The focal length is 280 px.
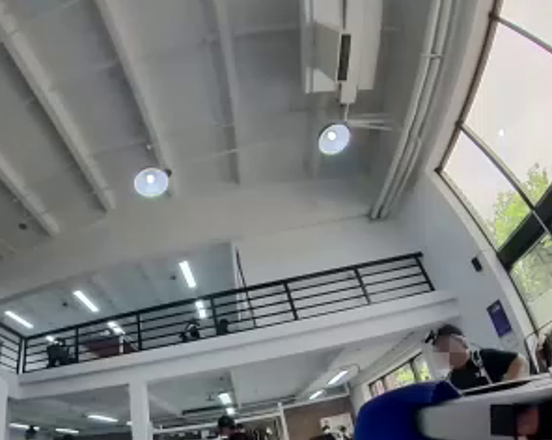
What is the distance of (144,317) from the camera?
4.450 meters

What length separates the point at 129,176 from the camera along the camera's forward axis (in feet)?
18.085

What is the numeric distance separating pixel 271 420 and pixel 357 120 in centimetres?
513.7

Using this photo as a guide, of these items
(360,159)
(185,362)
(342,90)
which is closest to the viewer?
(185,362)

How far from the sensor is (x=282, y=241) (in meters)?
5.910

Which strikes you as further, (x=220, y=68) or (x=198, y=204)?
(x=198, y=204)

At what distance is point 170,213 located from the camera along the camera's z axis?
591.6 cm

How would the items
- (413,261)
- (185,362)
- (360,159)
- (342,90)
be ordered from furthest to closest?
1. (360,159)
2. (413,261)
3. (342,90)
4. (185,362)

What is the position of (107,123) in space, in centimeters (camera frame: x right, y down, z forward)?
(-284.0, -194.6, 466.5)

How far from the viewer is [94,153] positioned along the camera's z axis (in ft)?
16.015

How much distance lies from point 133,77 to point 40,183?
2926mm

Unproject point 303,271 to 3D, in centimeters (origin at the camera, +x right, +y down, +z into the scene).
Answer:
(53.1, 94.6, 553.4)

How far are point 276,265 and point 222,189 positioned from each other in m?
2.118

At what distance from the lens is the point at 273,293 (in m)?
4.897

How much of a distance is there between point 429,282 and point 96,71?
6686 mm

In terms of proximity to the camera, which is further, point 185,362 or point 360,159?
point 360,159

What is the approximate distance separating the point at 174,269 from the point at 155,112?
3550mm

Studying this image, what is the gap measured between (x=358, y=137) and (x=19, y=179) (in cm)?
691.2

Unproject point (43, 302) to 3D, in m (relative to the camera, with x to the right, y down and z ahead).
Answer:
(-6.012, 1.828, 5.494)

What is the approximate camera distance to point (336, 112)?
5.851 metres

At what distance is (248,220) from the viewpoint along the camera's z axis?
5.982 meters

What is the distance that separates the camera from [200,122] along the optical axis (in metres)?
5.330

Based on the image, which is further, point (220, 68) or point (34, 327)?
point (34, 327)
